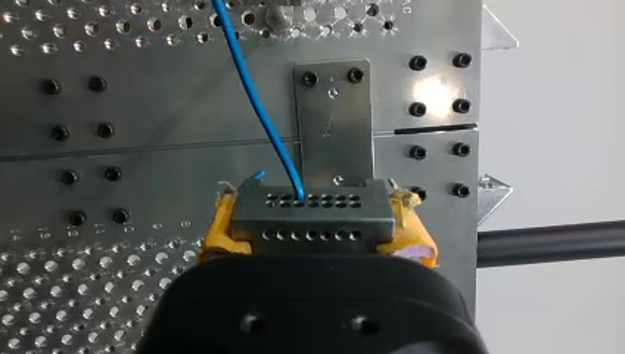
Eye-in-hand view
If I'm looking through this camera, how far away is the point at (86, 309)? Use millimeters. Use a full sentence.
The camera sees the point at (86, 309) at a depth of 331 millimeters.
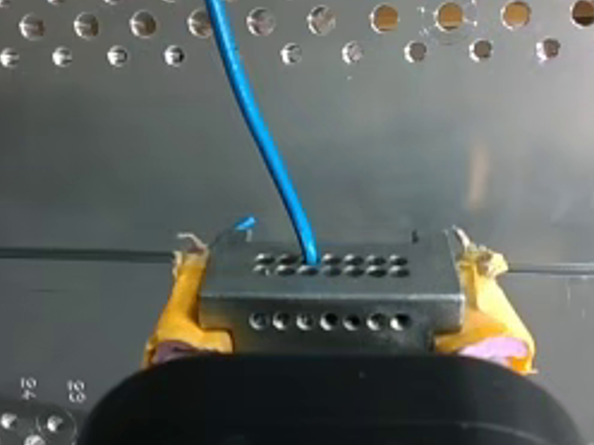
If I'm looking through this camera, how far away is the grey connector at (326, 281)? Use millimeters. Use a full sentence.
The camera sees the grey connector at (326, 281) at a depth of 121 millimeters.
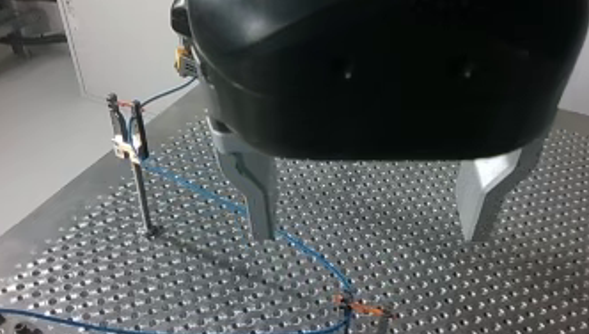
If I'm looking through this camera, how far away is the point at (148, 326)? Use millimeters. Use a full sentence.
The camera sees the point at (148, 326) at a depth of 511 millimeters.
